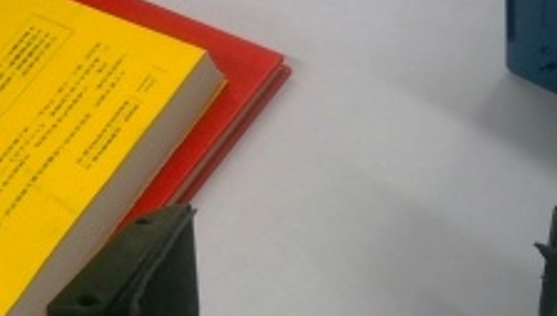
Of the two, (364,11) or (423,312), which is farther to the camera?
(364,11)

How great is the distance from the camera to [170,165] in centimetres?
19.8

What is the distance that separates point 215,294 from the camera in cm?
17.7

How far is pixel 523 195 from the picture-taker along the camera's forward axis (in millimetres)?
155

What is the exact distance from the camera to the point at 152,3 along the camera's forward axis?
0.888ft

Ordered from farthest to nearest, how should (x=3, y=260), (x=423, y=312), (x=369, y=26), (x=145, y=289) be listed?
(x=369, y=26) > (x=3, y=260) > (x=423, y=312) > (x=145, y=289)

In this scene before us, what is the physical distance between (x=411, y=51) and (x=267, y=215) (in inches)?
3.15

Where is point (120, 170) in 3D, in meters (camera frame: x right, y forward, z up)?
(-0.052, 0.185, -0.005)

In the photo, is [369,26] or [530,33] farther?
[369,26]

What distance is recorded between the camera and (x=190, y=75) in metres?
0.19

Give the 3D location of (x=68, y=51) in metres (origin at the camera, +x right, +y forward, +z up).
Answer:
(-0.083, 0.227, 0.042)

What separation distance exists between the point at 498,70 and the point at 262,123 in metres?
0.09

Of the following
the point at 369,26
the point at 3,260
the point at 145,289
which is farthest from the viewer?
the point at 369,26

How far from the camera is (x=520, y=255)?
0.15 m

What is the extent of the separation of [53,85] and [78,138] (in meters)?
0.03

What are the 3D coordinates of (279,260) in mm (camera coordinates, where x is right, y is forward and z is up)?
(1, 175, -33)

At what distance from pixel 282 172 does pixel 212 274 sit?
4.3 cm

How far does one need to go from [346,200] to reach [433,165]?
30 millimetres

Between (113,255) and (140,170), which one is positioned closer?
(113,255)

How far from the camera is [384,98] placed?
0.631 feet

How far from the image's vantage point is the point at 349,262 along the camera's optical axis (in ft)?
0.54

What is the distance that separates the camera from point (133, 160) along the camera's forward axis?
188 millimetres

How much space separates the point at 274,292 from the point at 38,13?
16.7 cm
